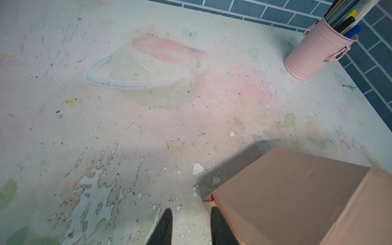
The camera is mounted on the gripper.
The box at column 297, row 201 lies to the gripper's right.
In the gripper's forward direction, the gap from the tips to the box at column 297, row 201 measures 3 cm.
